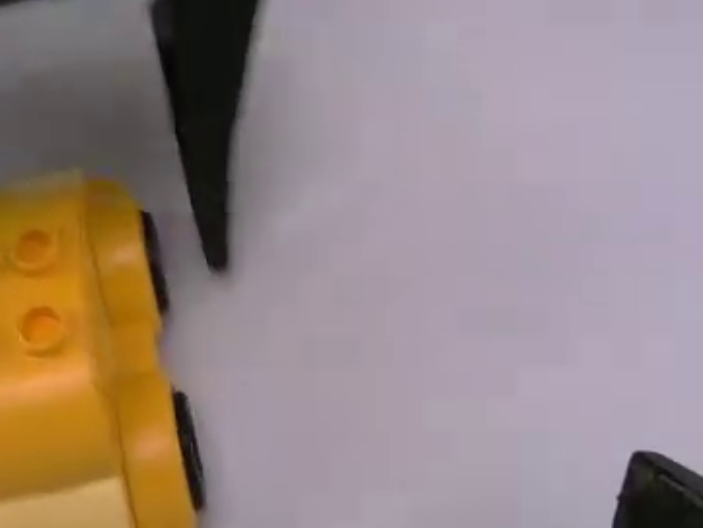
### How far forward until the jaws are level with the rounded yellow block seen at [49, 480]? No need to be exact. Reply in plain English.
For the fingertips to be even with the rounded yellow block seen at [49, 480], the arm must advance 0.04 m.

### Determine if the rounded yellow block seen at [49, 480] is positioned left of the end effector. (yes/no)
Yes

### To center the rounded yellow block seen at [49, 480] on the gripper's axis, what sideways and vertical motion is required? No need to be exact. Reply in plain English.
The alignment correction needed for the rounded yellow block seen at [49, 480] in the end effector's frame is 0.04 m left and 0.03 m down.

